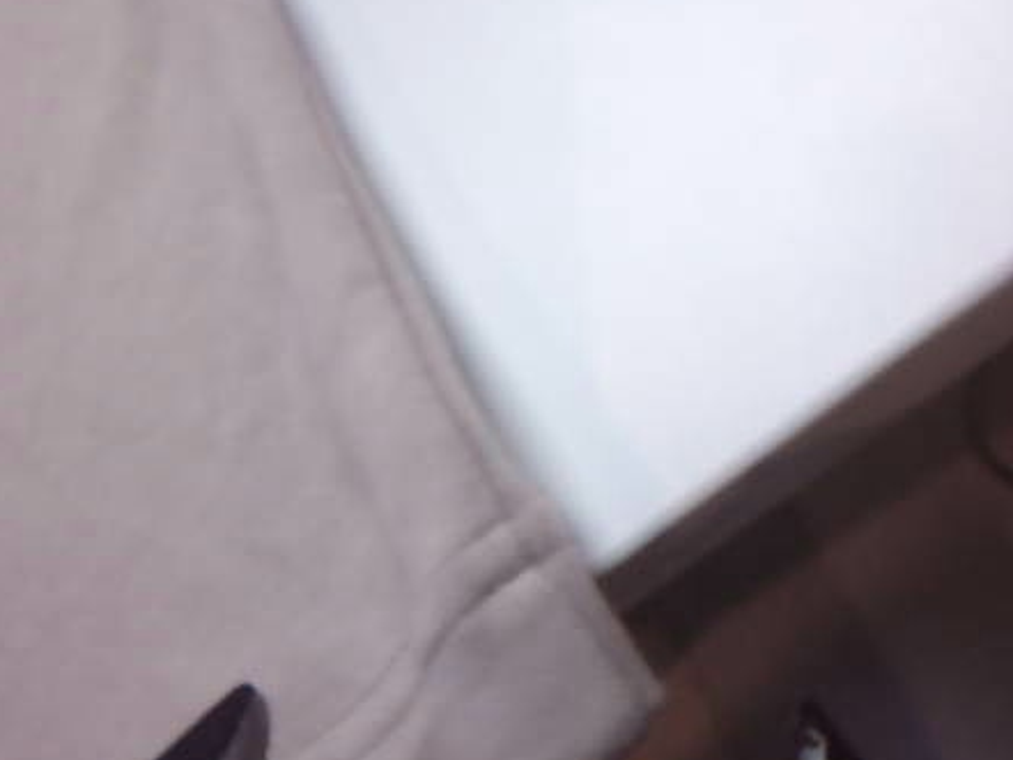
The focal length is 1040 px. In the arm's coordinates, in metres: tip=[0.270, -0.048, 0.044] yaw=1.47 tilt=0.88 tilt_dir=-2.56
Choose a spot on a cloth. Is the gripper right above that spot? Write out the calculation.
Cloth: pixel (189, 460)
Going straight down, the gripper lands at: (600, 696)
Error right in the image ≈ -0.077 m
Error up in the image ≈ 0.020 m
Image right, in the arm's axes = (cos(yaw), sin(yaw)) = (cos(1.47), sin(1.47)) = (0.101, 0.995)
Image up, in the arm's axes = (-sin(yaw), cos(yaw)) = (-0.995, 0.101)
Move = error right · image right + error up · image up = -0.077 · (0.101, 0.995) + 0.020 · (-0.995, 0.101) = (-0.028, -0.075) m
New position = tip + move = (0.270, -0.048) + (-0.028, -0.075) = (0.242, -0.123) m
Distance to move = √((-0.028)² + (-0.075)²) = 0.080 m
Lined up (within 0.02 m)? 0.080 ≥ 0.02, so no
